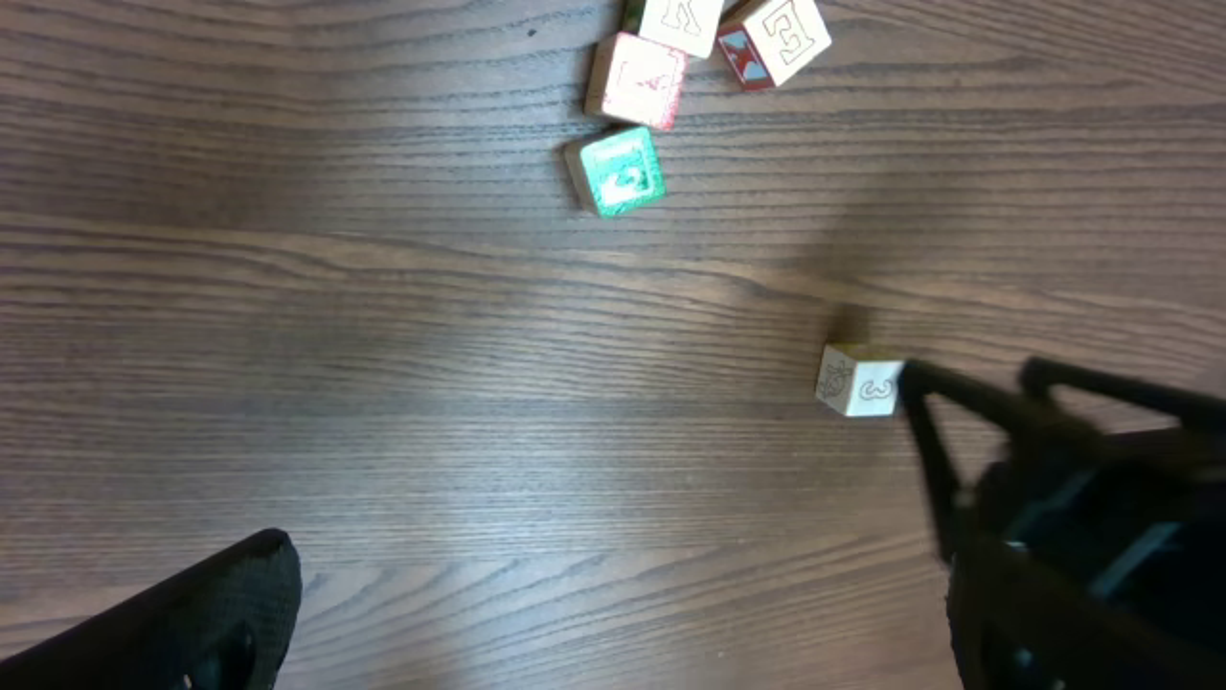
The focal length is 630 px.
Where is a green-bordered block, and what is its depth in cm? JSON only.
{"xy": [615, 163], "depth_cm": 24.5}
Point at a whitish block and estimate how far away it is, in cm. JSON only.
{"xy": [857, 380], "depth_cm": 31.3}
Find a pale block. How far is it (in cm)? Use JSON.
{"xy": [640, 66], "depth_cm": 23.6}
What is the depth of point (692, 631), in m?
0.376
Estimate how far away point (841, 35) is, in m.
0.286
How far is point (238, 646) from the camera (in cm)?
8.1
